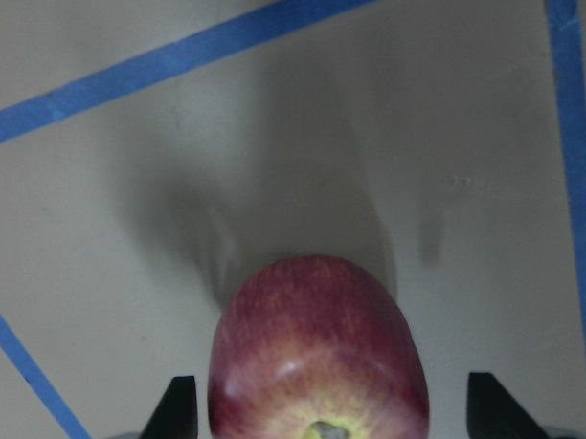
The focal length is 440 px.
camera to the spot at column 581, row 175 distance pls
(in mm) around 161 millimetres
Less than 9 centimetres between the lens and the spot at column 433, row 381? no
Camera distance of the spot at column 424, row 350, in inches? around 7.6 inches
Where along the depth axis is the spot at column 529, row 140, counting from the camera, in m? around 0.156 metres
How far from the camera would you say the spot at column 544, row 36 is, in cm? around 14.3 centimetres
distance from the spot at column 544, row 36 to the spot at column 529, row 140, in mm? around 34 millimetres
